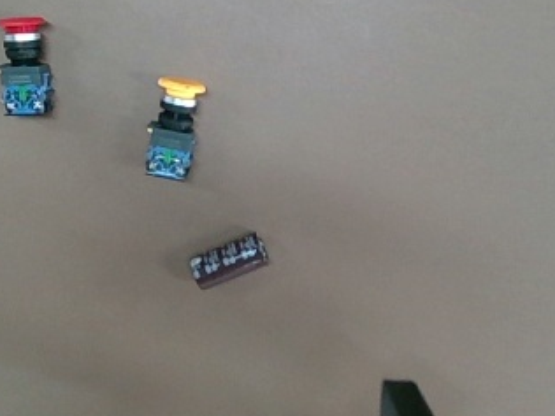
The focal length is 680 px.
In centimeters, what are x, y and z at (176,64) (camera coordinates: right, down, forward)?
(-8.4, -11.9, 55.2)

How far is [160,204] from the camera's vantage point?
58.0cm

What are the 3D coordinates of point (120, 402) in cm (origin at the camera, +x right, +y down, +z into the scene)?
(-14.3, 17.6, 62.3)

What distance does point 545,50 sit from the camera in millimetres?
563

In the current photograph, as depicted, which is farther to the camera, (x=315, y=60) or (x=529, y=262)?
(x=529, y=262)

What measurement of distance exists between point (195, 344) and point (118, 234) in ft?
0.40

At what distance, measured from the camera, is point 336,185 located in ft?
1.91

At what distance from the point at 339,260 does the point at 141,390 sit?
0.21m

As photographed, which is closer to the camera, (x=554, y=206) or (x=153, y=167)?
(x=153, y=167)

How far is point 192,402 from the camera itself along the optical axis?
625 mm

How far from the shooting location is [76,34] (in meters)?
0.54

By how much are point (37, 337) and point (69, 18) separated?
0.28m

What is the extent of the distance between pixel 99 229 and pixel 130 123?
0.316ft

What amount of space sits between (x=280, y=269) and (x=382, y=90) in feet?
0.58

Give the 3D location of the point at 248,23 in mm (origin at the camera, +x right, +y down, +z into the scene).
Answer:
(-24, -151, 547)

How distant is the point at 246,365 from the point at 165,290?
10.0 cm

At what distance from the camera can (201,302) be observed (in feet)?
1.98

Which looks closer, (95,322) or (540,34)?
(540,34)

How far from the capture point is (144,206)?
580mm

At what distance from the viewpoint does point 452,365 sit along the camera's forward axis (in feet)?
2.06

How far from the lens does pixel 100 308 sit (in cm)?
60.0
